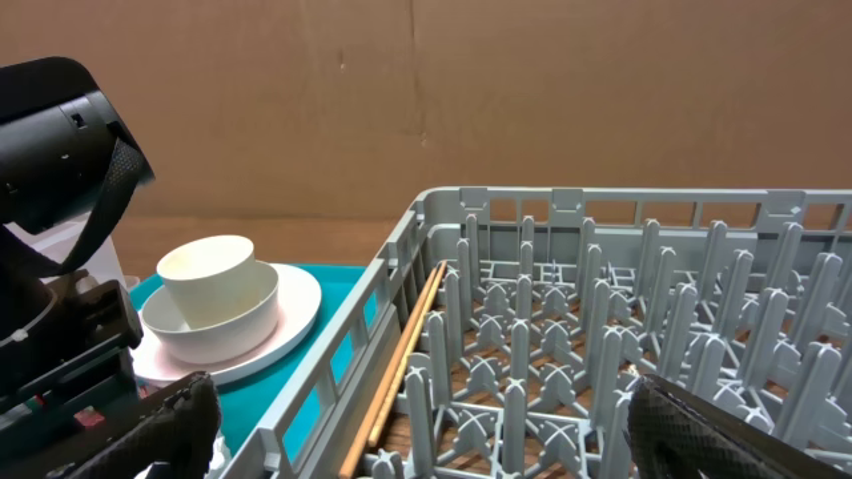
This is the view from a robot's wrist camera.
Q: how much to nudge the hand left or right for the thin wooden stick at column 353, row 457
(in m) Roughly is fine.
A: Left 0.04 meters
Q: how much to nudge the hand left or right for the dish rack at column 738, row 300
(in m) Roughly is fine.
A: Right 0.24 meters
Q: What's the approach distance from the fingertips to the dish rack (m)? Roughly is fine.
A: Approximately 0.21 meters
